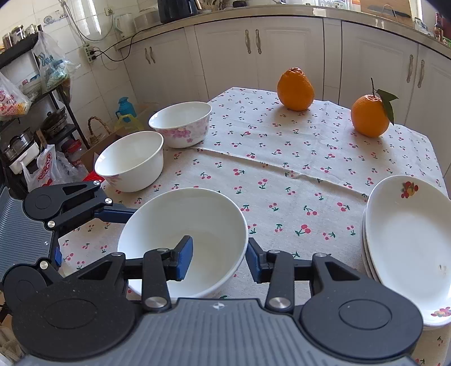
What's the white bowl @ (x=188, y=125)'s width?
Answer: It's about 87 mm across.
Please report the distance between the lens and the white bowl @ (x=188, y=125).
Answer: The depth is 309 mm.
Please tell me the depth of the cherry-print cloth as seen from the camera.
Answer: Depth: 272 mm.
